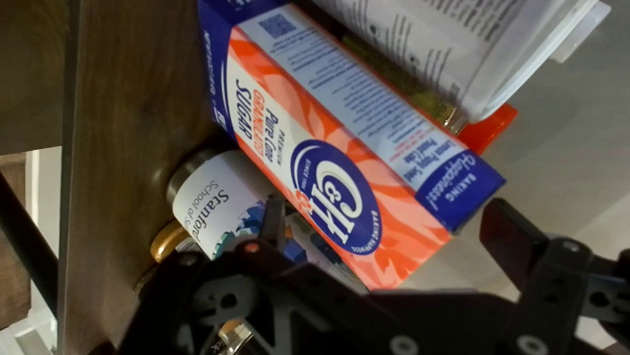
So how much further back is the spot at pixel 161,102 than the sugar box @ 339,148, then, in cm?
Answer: 5.8 cm
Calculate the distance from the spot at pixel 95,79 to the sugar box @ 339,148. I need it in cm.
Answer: 12.5 cm
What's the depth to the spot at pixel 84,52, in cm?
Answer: 16.5 cm
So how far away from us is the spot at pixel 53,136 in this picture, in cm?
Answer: 57.1 cm
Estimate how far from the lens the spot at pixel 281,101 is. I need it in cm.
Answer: 17.4 cm
